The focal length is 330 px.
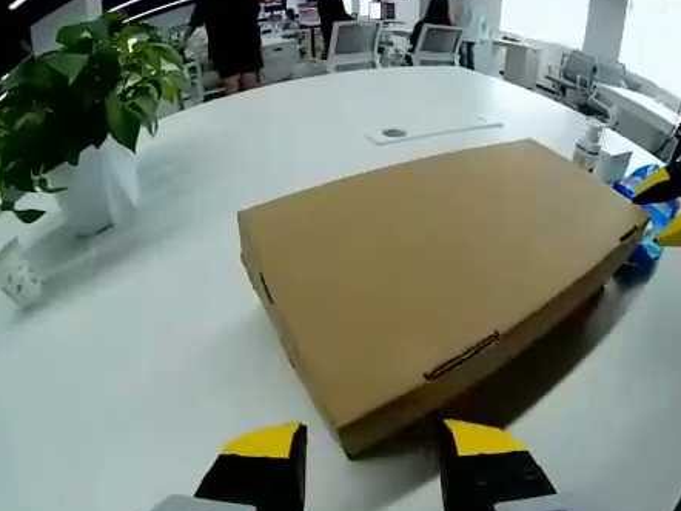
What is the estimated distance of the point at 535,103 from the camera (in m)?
0.723

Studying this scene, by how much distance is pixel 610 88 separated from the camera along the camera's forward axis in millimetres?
1479

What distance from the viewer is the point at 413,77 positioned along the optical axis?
2.888ft

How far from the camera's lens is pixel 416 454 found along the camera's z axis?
0.172 meters

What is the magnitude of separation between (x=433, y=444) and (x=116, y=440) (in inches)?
9.51

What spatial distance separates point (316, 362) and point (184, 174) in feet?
1.533

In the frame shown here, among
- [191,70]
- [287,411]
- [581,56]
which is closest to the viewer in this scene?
[287,411]

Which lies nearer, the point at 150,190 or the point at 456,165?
the point at 456,165

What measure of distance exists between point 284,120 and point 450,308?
0.583 m

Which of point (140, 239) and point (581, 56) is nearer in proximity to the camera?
point (140, 239)

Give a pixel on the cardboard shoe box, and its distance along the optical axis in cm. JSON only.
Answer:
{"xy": [433, 276], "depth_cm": 15.7}

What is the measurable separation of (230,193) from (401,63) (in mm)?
3191

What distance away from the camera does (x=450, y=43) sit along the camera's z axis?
243.8cm

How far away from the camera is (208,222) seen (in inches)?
14.65

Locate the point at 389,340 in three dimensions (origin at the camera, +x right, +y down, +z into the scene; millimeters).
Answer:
(20, 36, 134)

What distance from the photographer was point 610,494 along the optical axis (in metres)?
0.116

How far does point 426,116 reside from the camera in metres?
0.589

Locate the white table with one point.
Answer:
[100,379]

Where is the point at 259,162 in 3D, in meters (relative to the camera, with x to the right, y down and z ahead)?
(-0.126, -0.143, 0.477)
